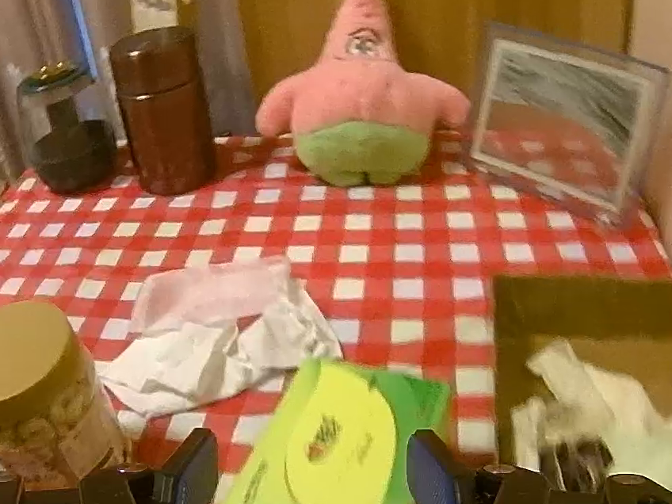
A card covers exactly one half of the image, left or right. Which half must it be if the part of the white cloth located at x=192, y=358 is hidden? Answer: left
Would turning the camera right swing it away from or toward the white cloth located at x=192, y=358? Answer: away from
